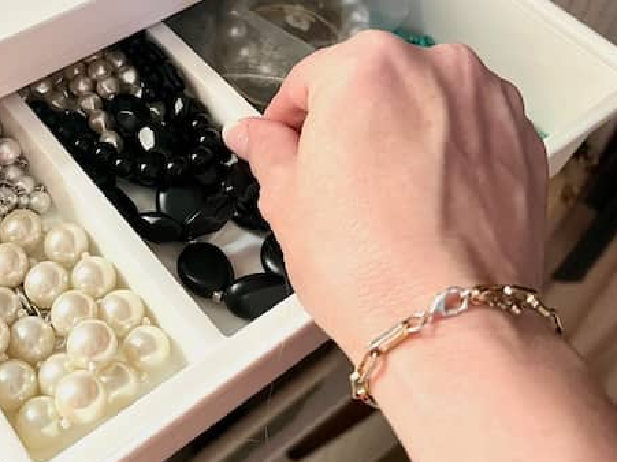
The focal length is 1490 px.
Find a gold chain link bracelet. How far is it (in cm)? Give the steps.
Pixel: (446, 310)
Edge pixels: (350, 373), (534, 291)
Apparent size = √((534 − 350)² + (373 − 291)²) = 201 px
Actual size ≈ 6.0 cm
Distance from the camera = focal length × actual size ÷ apparent size = 1490 × 6.0 ÷ 201 = 44.5 cm
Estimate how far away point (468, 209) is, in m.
0.46
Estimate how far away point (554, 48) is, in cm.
57.9
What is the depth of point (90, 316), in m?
0.51
